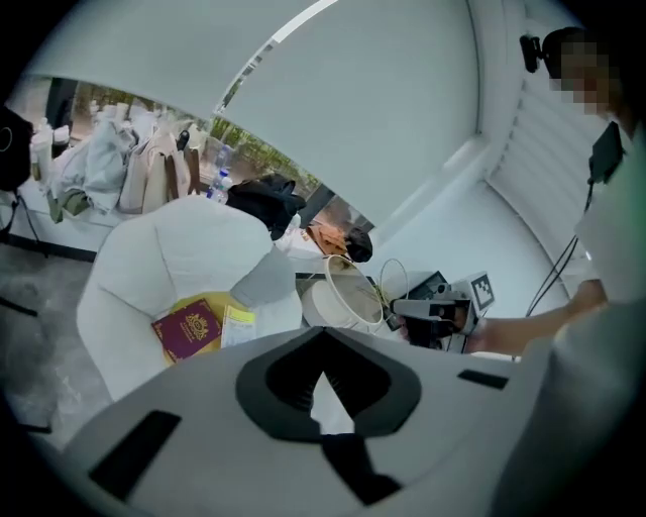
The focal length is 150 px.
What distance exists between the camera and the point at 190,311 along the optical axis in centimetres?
42.7

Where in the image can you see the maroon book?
(188, 328)

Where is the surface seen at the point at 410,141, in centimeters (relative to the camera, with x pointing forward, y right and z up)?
(89.4, 64.8, 87.0)

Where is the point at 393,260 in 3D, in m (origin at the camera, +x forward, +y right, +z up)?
(2.372, 1.130, -0.051)

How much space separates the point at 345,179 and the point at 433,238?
1.997 m

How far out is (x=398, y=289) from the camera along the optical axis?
8.079 feet

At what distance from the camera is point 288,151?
652 millimetres

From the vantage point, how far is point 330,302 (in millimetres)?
1111

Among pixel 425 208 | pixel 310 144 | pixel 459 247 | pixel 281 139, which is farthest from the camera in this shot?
pixel 459 247

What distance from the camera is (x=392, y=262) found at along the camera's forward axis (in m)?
2.408

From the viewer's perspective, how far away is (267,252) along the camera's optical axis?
2.220ft

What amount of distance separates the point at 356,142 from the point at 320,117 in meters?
0.282

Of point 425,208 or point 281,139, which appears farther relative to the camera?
point 425,208

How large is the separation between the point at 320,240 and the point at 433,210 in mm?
1526

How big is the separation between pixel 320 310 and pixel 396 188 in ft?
4.206

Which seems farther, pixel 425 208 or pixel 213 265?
pixel 425 208

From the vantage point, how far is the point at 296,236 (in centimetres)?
107.4

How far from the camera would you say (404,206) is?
1.588 meters

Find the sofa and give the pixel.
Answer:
[172, 252]
